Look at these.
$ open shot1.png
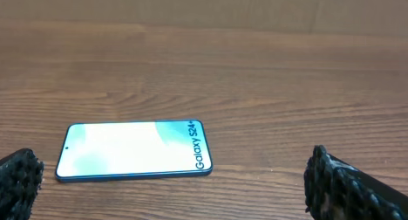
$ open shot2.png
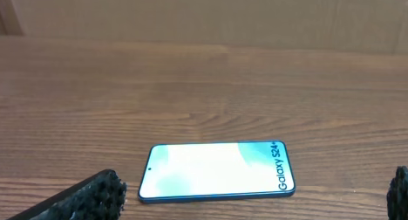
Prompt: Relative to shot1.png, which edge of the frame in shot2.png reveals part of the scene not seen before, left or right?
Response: left

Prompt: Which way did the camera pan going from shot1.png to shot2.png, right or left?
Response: left

